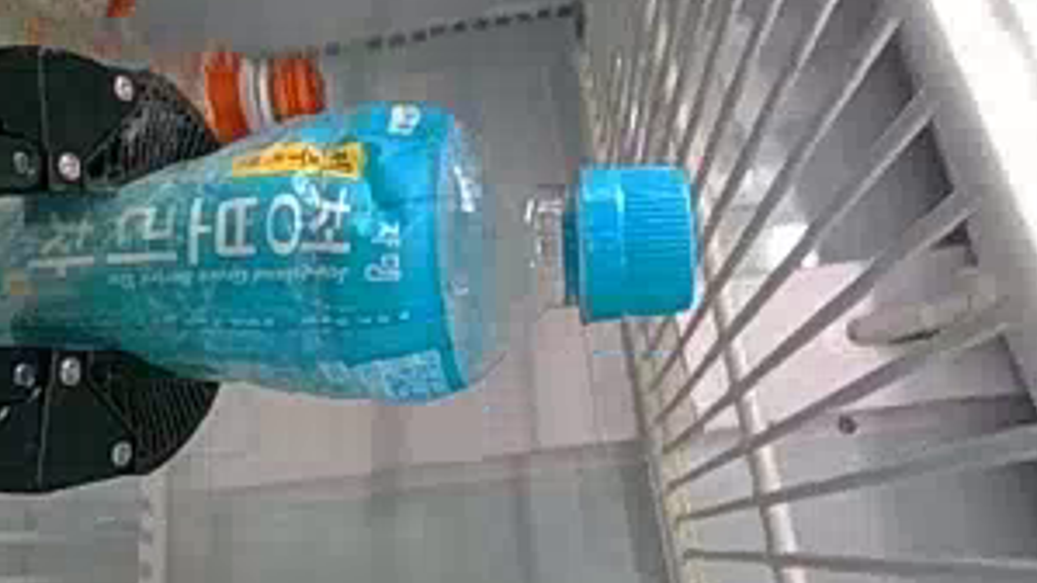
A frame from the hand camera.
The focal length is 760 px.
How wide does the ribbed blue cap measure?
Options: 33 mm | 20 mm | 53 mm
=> 20 mm
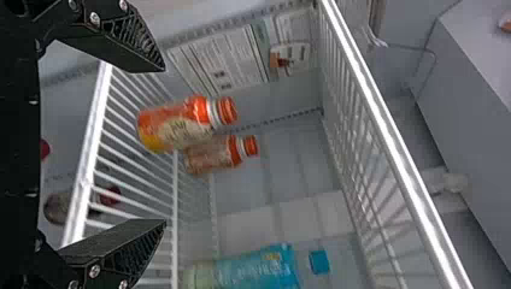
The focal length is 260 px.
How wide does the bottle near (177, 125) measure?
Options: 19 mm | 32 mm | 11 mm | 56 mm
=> 56 mm
